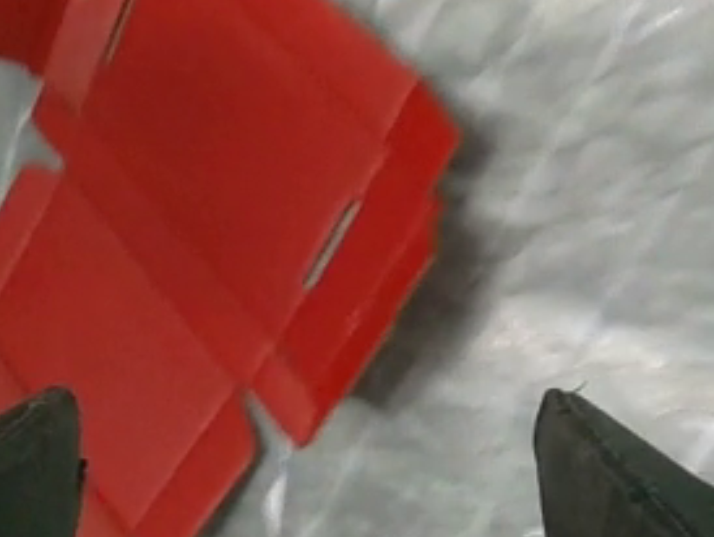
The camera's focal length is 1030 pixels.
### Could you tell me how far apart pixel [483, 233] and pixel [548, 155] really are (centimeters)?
My estimate is 2.9 cm.

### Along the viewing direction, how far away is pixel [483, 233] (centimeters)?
The camera is 28.2 cm from pixel [483, 233].

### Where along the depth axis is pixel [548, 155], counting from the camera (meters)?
Around 0.267 m.

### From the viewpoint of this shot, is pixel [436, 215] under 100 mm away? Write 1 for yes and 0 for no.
0

